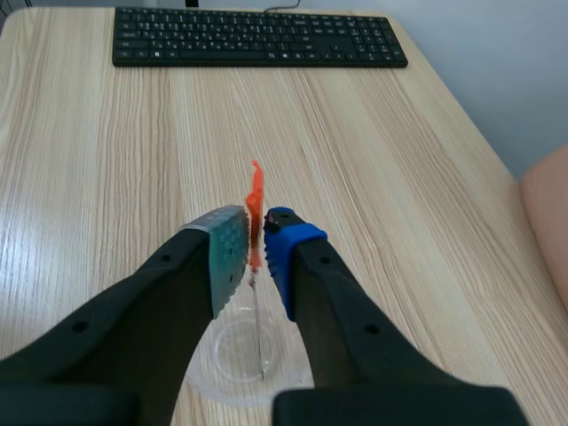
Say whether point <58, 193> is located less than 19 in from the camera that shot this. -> Yes.
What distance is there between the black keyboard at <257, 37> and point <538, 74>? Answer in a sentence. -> Between the black keyboard at <257, 37> and point <538, 74>, the distance is 18.1 in.
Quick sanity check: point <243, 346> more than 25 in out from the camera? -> No.
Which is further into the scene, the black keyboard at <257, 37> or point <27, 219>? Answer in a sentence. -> Of the pair the black keyboard at <257, 37> and point <27, 219>, the one farther out is the black keyboard at <257, 37>.
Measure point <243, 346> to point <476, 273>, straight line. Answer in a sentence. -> Taking depth into account, point <243, 346> and point <476, 273> are 9.3 in apart.
